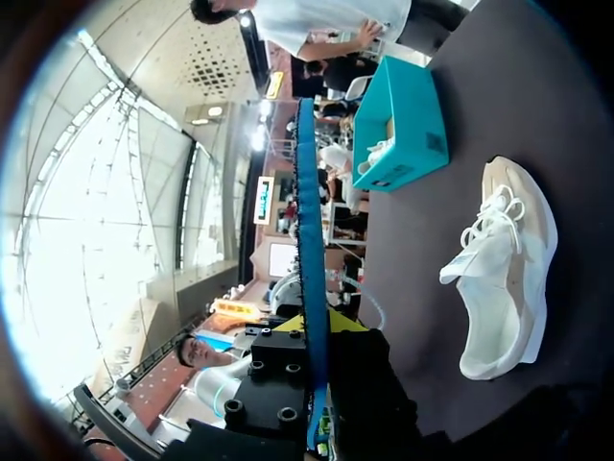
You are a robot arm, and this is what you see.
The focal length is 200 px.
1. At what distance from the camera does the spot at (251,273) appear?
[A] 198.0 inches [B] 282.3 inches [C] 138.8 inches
[B] 282.3 inches
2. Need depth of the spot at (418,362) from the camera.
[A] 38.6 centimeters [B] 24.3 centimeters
[A] 38.6 centimeters
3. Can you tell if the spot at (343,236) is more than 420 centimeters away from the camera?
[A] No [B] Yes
[A] No
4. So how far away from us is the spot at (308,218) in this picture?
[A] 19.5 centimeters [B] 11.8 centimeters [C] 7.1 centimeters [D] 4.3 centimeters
[C] 7.1 centimeters
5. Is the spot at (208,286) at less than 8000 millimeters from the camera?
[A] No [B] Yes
[B] Yes
